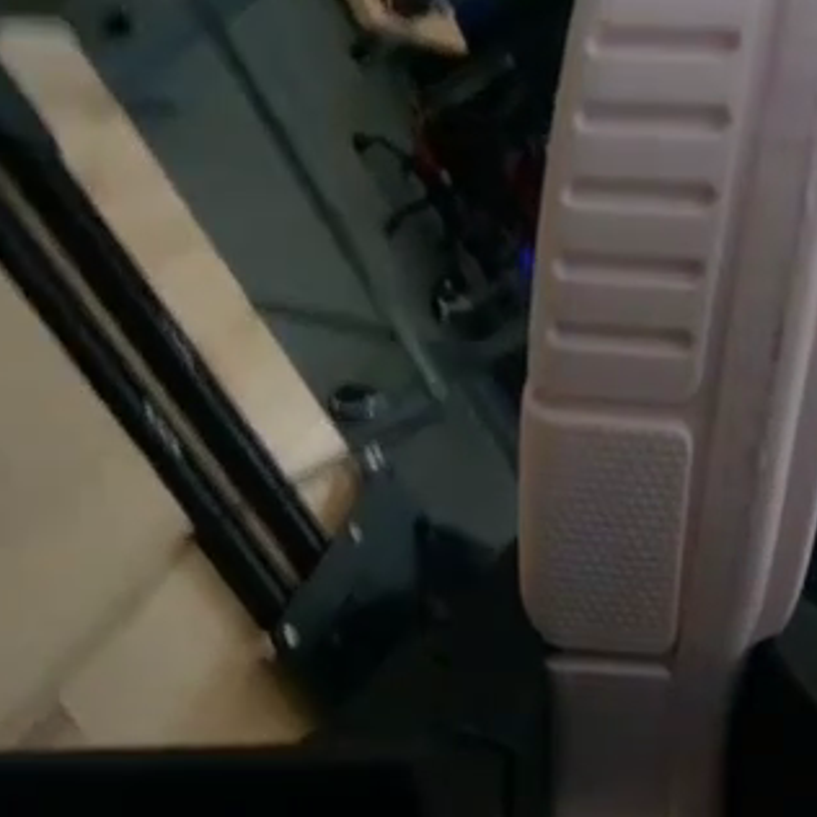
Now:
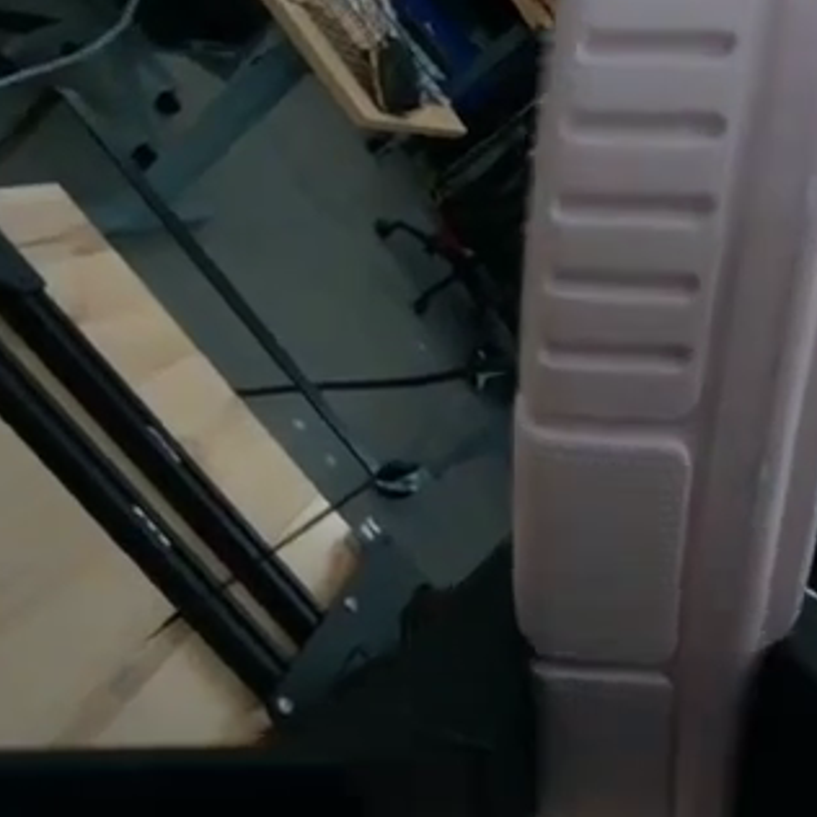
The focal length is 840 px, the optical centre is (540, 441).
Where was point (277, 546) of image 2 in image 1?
[285, 465]
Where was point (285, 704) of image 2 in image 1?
[291, 635]
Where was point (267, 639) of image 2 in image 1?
[274, 566]
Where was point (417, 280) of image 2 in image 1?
[391, 199]
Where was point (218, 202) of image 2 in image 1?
[191, 88]
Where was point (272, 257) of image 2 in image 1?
[244, 155]
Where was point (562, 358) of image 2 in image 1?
moved
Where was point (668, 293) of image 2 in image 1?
moved
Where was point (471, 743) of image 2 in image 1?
on the gripper
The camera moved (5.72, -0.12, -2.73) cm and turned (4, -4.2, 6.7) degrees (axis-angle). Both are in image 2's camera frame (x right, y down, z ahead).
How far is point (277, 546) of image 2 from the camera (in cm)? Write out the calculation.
Same point in image 1: (285, 465)
Lens distortion: small
Corrected for the turn = (285, 465) rotated by (-4, 4.2, -6.7) degrees = (357, 548)
Parallax in x = 357 − 277 = 80 px
Pixels from centre = 357 − 540 = -183 px
Depth = (focal length × move right − pixels from centre × move ahead) / parallax = (840 × 5.72 − (-183) × (-2.73)) / 80 = (4804.8 − 499.59) / 80 = 4305.21 / 80 = 53.8 cm
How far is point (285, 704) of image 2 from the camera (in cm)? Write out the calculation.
Same point in image 1: (291, 635)
Lens distortion: small
Corrected for the turn = (291, 635) rotated by (-4, 4.2, -6.7) degrees = (380, 718)
Parallax in x = 380 − 285 = 95 px
Pixels from centre = 380 − 540 = -160 px
Depth = (focal length × move right − pixels from centre × move ahead) / parallax = (840 × 5.72 − (-160) × (-2.73)) / 95 = (4804.8 − 436.8) / 95 = 4368 / 95 = 46.0 cm
